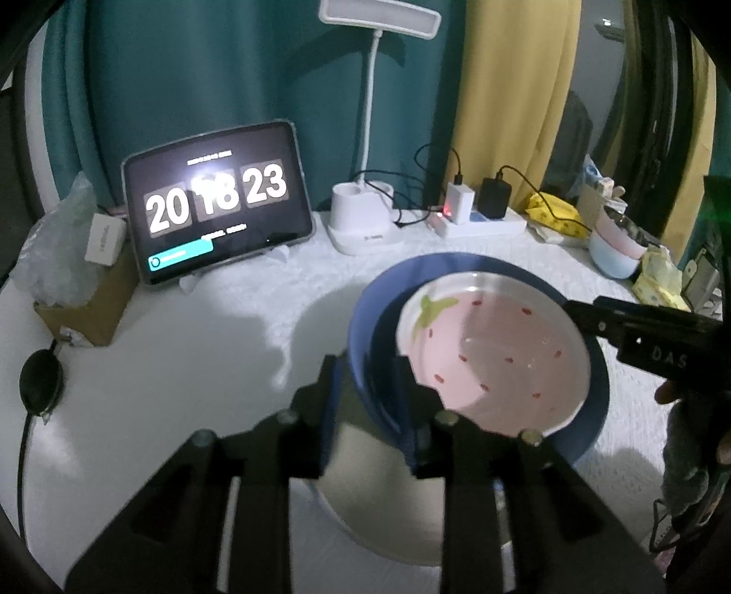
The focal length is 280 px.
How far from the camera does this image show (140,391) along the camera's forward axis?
0.632 ft

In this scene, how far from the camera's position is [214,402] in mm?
202

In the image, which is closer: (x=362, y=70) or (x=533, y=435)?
(x=533, y=435)

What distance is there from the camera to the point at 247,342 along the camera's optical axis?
253 mm

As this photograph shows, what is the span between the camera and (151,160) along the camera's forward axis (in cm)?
24.8

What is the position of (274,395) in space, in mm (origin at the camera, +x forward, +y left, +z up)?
(216, 74, -84)

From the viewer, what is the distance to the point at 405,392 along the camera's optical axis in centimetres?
9.6

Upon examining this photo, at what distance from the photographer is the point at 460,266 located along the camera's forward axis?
0.203 metres

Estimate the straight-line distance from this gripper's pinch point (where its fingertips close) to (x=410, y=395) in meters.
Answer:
0.040

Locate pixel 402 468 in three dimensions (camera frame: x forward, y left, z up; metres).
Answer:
(0.171, -0.028, -0.123)

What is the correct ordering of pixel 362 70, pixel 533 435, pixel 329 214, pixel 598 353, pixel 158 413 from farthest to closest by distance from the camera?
pixel 329 214
pixel 362 70
pixel 158 413
pixel 598 353
pixel 533 435

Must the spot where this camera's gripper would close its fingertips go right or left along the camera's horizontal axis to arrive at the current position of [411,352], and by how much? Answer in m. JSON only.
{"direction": "right", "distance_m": 0.027}

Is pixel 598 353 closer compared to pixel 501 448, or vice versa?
pixel 501 448

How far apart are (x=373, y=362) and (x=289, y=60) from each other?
0.397 meters

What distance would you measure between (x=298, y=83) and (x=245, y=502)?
43.1 centimetres

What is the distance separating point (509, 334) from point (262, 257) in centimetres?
31.0

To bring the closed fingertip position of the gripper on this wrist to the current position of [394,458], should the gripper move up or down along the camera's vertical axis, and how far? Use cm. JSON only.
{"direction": "down", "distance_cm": 8.1}

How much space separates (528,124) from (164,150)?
1.839ft

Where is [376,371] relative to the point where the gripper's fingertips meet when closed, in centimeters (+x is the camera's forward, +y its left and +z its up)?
(1.1, -0.7, -0.5)

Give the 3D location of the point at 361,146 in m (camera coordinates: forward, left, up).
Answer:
(0.365, 0.003, 0.214)

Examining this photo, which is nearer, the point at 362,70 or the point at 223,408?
the point at 223,408

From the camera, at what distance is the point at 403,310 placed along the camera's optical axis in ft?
0.519

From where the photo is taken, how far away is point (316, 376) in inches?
9.22

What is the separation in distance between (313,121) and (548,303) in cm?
37.0

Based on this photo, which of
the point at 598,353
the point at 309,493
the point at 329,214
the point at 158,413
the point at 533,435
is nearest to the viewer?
the point at 533,435

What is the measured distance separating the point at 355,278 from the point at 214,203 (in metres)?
0.206

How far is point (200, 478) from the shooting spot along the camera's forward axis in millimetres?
50
